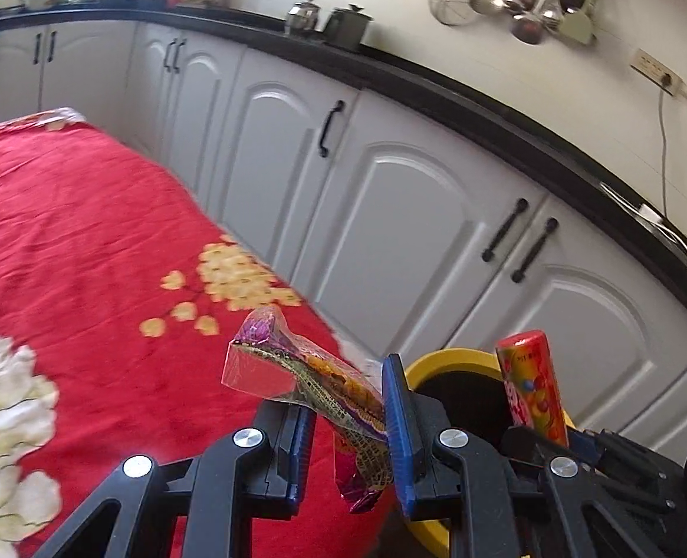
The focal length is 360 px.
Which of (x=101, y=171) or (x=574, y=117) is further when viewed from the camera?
(x=574, y=117)

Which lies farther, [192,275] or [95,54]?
[95,54]

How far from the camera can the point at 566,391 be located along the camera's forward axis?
0.550 metres

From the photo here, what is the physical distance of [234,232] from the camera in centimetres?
101.9

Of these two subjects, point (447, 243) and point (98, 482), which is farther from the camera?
point (447, 243)

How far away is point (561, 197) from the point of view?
47.5cm

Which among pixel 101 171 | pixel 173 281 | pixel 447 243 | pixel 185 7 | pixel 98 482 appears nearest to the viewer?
pixel 98 482

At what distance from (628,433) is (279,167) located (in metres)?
0.949

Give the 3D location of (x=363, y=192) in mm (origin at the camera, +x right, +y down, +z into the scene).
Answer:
(39, -172, 705)

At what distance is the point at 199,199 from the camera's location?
1093 millimetres

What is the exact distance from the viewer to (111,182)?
1.060 ft

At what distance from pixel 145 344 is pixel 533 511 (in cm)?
23.4

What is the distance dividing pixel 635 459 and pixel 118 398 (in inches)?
12.26

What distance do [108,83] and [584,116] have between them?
5.826ft

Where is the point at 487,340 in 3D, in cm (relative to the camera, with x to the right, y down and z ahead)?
(26.8, 11.5, 63.3)

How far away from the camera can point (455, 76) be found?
101.2 centimetres

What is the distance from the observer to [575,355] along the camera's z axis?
526mm

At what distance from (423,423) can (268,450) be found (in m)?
0.039

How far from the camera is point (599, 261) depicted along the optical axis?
465mm

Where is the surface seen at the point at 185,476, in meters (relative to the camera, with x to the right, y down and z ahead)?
(-0.037, 0.045, 0.069)

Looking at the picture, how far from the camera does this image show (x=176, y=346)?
22.4 centimetres

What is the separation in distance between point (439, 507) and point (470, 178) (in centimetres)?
57.9

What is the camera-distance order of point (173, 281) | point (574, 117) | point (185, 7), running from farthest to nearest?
point (185, 7)
point (574, 117)
point (173, 281)
